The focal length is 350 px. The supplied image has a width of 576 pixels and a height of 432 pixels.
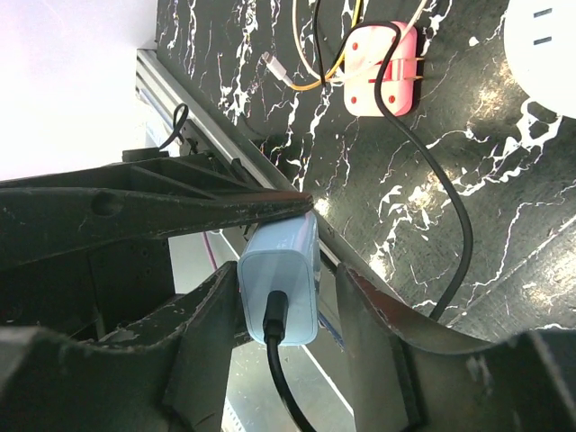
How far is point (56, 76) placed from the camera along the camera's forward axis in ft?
1.898

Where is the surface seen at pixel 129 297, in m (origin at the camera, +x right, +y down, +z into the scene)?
(-0.074, 0.035, 0.160)

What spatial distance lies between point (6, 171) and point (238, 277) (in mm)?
719

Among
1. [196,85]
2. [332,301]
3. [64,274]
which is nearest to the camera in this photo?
[64,274]

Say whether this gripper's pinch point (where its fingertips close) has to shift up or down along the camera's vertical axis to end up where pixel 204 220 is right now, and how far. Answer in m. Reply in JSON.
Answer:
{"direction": "up", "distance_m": 0.019}

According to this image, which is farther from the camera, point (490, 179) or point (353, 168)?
point (353, 168)

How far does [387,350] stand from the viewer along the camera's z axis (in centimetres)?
6.6

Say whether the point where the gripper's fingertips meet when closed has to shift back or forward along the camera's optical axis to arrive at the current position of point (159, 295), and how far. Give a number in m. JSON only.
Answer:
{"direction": "forward", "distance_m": 0.031}

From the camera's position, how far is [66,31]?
54.4 cm

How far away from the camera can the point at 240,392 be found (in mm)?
628

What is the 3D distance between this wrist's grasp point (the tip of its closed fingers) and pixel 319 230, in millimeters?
233

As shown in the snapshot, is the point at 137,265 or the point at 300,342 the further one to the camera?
the point at 137,265

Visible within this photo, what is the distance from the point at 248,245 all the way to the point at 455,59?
201 mm

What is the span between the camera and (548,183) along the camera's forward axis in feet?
0.694

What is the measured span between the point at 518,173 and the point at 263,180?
0.277 meters

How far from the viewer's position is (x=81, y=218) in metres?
0.110

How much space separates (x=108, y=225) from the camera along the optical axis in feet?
0.379

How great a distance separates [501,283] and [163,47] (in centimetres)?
56.2

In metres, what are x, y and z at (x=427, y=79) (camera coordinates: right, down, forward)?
(0.098, -0.101, 0.252)

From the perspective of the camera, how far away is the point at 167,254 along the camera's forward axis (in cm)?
18.6

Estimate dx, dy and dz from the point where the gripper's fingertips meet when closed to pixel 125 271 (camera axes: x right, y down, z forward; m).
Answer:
(-0.073, 0.004, 0.008)

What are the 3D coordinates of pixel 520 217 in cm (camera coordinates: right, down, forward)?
(14.9, -0.2, 22.7)

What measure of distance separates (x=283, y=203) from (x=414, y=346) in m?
0.095

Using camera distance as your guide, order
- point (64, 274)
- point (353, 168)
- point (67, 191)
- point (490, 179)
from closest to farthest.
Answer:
1. point (67, 191)
2. point (64, 274)
3. point (490, 179)
4. point (353, 168)

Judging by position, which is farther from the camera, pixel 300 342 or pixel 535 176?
pixel 535 176

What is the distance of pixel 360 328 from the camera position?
0.093 meters

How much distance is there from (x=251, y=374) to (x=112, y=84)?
572mm
